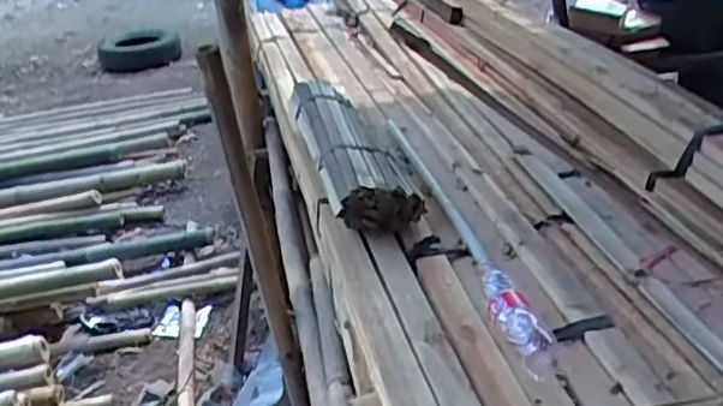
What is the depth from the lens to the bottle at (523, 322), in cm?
99.5
